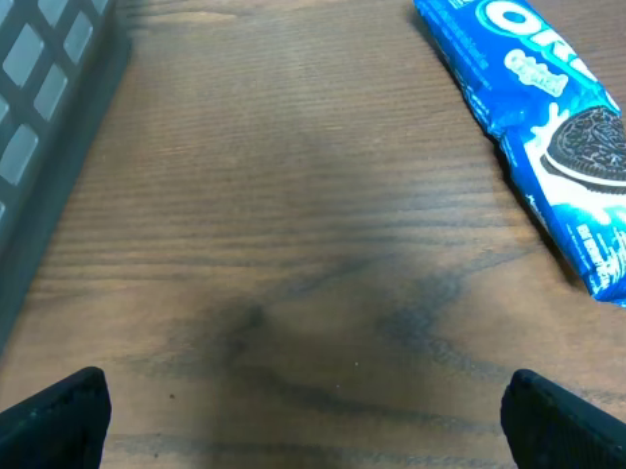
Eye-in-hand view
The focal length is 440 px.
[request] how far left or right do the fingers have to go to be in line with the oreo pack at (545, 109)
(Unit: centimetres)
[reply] My estimate is 10.9 centimetres right.
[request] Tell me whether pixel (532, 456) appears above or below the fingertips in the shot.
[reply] Pixel (532, 456) appears below the fingertips in the shot.
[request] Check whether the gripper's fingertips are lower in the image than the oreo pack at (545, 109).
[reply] Yes.
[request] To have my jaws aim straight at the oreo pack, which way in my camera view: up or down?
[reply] Should be up.
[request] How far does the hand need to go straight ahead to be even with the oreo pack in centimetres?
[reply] Roughly 12.9 centimetres.
